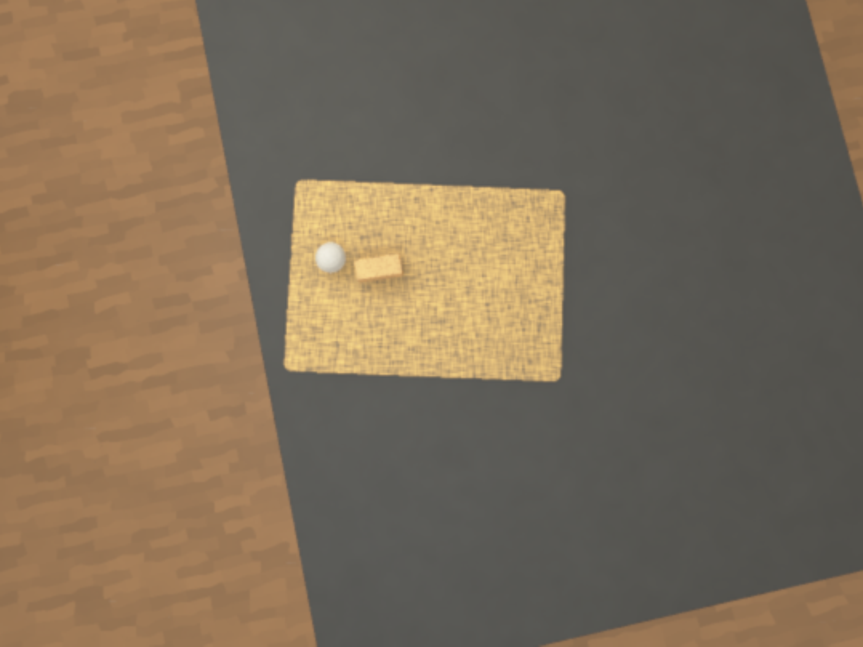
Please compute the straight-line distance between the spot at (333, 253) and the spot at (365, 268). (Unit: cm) ~4.6 centimetres
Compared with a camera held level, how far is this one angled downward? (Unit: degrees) ~87°
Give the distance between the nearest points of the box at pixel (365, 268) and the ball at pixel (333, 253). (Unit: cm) ~1.4 centimetres
